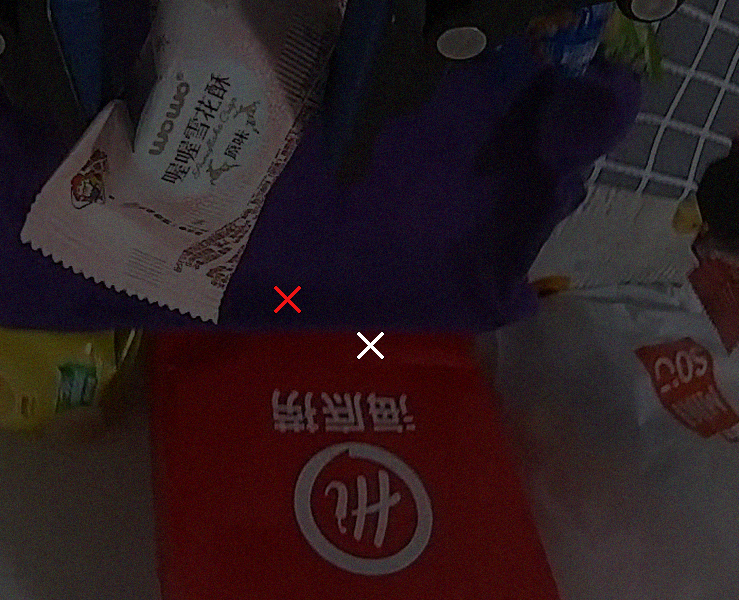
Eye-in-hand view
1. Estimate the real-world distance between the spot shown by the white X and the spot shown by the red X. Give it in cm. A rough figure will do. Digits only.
7
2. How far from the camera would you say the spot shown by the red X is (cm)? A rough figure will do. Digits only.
41
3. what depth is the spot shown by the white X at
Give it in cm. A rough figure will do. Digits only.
45
